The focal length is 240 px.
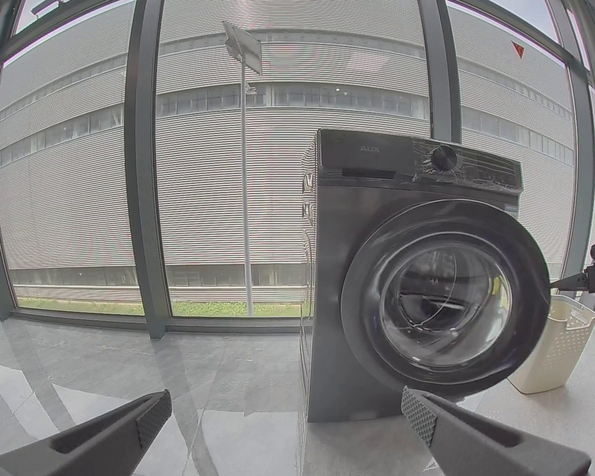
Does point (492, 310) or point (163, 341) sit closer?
point (492, 310)

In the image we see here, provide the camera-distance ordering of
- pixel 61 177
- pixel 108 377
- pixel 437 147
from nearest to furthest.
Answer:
pixel 437 147 → pixel 108 377 → pixel 61 177

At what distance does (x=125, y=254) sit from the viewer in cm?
115.1

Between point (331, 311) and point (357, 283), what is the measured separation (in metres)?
0.100

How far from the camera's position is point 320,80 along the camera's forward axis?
3.586 ft

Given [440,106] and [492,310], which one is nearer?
[492,310]

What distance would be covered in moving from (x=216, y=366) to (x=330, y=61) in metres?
1.511

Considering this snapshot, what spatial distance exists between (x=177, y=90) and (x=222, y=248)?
83.9 cm

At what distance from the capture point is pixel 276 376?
0.874 m

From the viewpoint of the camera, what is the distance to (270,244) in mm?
1205

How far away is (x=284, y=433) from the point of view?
604 millimetres

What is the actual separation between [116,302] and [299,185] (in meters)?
1.247

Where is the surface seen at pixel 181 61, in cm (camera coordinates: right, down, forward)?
(-56.0, -91.2, 103.0)

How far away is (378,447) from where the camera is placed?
0.549 metres

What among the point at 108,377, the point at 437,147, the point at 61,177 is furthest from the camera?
the point at 61,177

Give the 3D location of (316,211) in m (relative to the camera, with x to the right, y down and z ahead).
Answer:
(0.040, -0.058, 0.534)

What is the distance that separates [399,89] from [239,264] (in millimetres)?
1211

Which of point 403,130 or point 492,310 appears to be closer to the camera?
point 492,310

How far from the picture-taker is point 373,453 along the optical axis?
528 mm

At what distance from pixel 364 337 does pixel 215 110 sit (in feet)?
3.781

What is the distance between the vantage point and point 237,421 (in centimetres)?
64.0

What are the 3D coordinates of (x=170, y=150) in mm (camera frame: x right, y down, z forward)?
(-618, -448, 1102)

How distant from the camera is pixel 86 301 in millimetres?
1177
